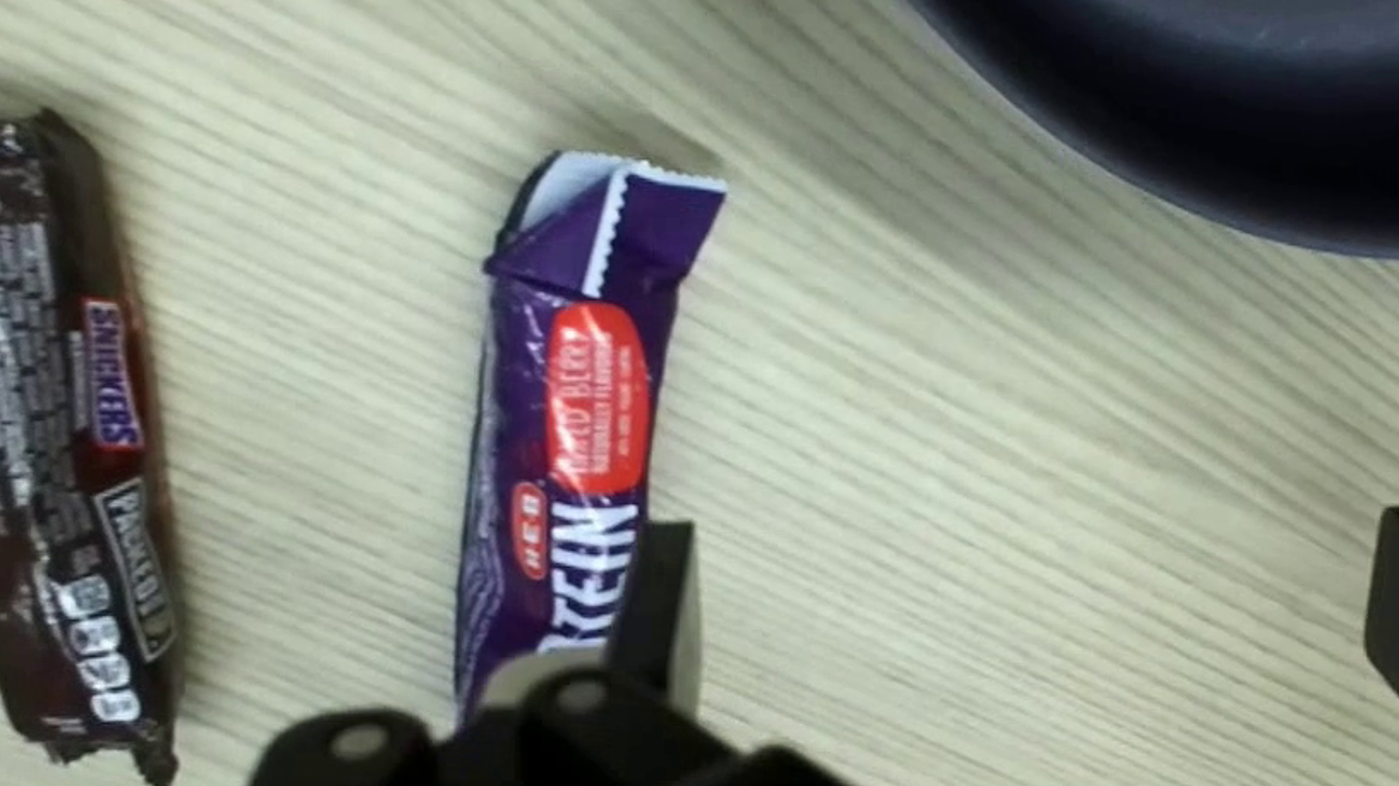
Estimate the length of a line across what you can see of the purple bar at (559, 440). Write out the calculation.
Actual size ≈ 3.4 cm
Edges: (478, 420), (648, 462)
Size in pixels = √((648 − 478)² + (462 − 420)²) = 175 px
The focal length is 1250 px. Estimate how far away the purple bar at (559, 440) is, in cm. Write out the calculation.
Depth = focal length × actual size / size in pixels = 1250 × 3.4 / 175 = 24.3 cm
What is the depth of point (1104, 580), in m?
0.305
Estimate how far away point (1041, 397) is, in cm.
28.6
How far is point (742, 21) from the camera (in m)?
0.247
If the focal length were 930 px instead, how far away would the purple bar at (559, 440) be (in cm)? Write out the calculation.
Depth = focal length × actual size / size in pixels = 930 × 3.4 / 175 = 18.1 cm
